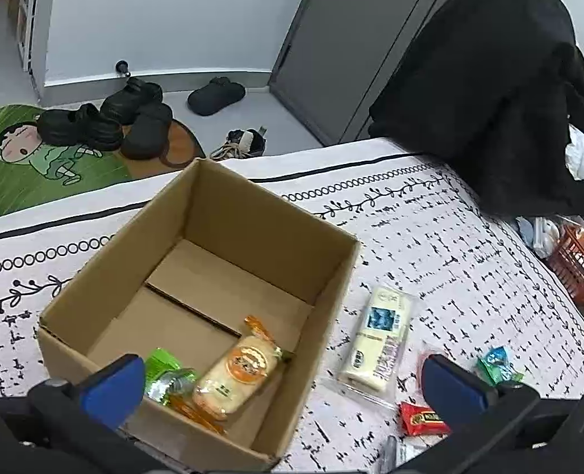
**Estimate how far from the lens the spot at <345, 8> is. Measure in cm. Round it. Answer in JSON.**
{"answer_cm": 134}

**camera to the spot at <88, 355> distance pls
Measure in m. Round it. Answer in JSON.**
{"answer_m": 0.29}

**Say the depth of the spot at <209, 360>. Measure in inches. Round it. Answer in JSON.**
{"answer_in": 13}

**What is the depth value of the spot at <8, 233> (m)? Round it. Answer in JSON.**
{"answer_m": 0.33}

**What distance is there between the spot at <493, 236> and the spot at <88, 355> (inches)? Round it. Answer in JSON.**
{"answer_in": 22}

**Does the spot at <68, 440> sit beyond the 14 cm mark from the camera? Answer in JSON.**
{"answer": false}

